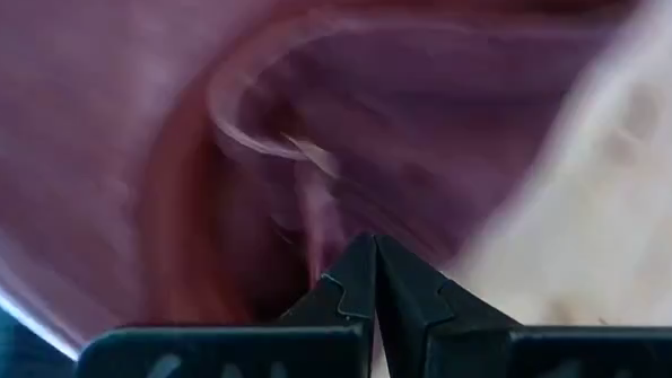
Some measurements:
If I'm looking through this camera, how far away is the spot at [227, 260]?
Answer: 18.0 centimetres
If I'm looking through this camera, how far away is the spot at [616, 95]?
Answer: 19.2 centimetres
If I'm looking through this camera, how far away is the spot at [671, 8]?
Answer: 19.7 centimetres
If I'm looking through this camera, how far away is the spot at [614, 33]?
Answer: 19.6 centimetres
